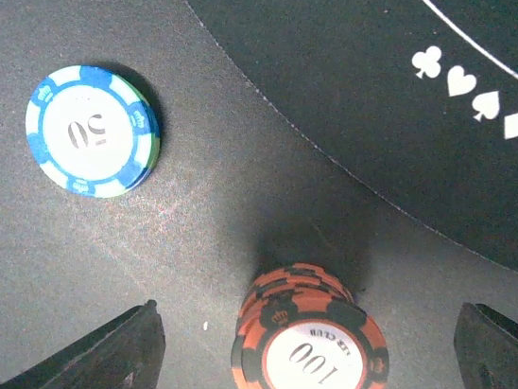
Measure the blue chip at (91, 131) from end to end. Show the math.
Physical size: about 4.1 cm
Edge pixels: (42, 82), (140, 181)
Apparent size = sqrt((140 - 42)^2 + (181 - 82)^2) = 139 px
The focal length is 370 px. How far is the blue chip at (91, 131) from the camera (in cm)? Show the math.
Distance from the camera = focal length * physical size / apparent size = 370 * 4.1 / 139 = 10.9 cm
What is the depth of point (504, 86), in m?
0.107
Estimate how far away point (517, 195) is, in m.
0.114
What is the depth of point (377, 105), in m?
0.111
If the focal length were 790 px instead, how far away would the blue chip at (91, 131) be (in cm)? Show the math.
Distance from the camera = focal length * physical size / apparent size = 790 * 4.1 / 139 = 23.3 cm
